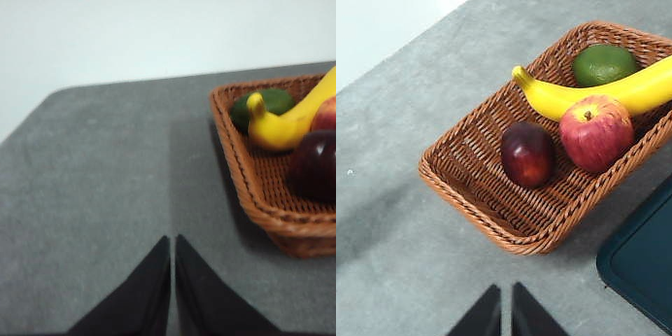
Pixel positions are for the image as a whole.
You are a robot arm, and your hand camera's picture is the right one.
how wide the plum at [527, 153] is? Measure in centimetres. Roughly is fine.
The plum at [527, 153]: about 5 centimetres.

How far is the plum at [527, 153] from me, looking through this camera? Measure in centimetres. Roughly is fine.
Depth: 43 centimetres.

